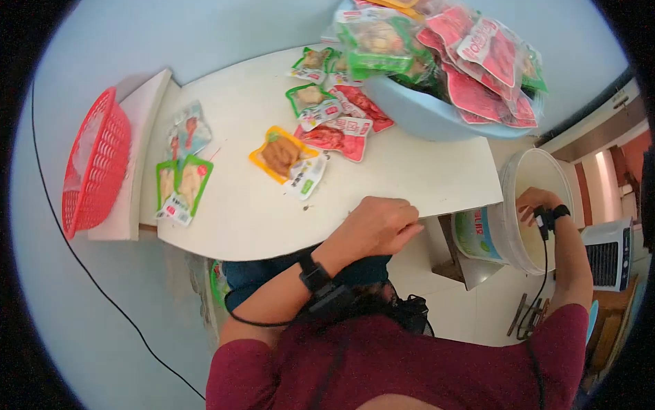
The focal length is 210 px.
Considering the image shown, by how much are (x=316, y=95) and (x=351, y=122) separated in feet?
0.28

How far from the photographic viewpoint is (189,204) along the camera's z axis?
0.36 m

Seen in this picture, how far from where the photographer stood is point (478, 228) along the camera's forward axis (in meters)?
0.44

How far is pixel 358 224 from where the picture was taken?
0.966ft

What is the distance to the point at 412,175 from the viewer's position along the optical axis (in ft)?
1.11

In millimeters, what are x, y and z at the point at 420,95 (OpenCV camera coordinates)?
(102, -121, 196)

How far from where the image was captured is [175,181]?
367 millimetres

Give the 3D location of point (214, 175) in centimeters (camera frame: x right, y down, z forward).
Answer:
(-22.6, -5.7, 37.7)

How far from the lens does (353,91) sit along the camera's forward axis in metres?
0.37

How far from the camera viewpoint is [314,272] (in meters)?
0.29

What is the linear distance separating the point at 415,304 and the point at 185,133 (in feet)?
2.21

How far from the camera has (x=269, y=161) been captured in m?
0.36

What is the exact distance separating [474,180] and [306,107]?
342 mm

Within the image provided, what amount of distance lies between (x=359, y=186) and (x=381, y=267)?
235 millimetres

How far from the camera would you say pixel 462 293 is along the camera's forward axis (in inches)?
34.05

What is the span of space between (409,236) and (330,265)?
12.5 cm

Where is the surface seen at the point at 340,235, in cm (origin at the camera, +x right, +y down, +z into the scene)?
(1.9, 4.4, 30.9)

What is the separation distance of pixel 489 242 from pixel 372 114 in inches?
15.68
